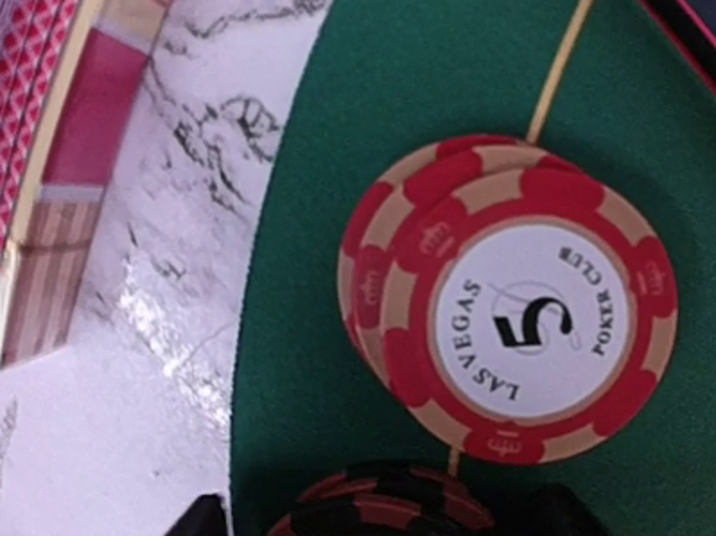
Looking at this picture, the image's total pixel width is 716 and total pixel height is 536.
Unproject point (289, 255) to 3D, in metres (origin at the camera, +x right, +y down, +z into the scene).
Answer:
(-0.011, -0.002, 0.097)

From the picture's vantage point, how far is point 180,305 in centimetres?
10.2

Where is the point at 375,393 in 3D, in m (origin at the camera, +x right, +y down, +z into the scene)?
(0.003, 0.020, 0.098)

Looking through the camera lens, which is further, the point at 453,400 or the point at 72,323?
the point at 72,323

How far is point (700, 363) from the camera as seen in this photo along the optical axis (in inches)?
3.64

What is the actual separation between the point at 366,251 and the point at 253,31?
0.043m

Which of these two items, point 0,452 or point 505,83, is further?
point 0,452

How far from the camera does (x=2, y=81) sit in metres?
0.077

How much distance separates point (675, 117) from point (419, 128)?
4.2cm

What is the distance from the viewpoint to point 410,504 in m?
0.089

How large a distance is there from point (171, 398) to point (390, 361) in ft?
0.149

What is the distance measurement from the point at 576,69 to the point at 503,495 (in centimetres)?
7.1

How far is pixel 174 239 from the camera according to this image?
0.101 m

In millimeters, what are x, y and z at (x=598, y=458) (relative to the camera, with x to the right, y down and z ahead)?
(40, 33, 96)

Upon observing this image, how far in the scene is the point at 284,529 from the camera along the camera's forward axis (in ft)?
0.300

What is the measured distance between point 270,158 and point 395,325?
1.42 inches

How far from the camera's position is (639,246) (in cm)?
7.5

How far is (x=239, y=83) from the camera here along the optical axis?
97mm

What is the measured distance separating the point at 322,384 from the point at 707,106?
0.078 metres

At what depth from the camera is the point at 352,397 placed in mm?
99

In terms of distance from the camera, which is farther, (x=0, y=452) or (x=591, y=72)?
(x=0, y=452)
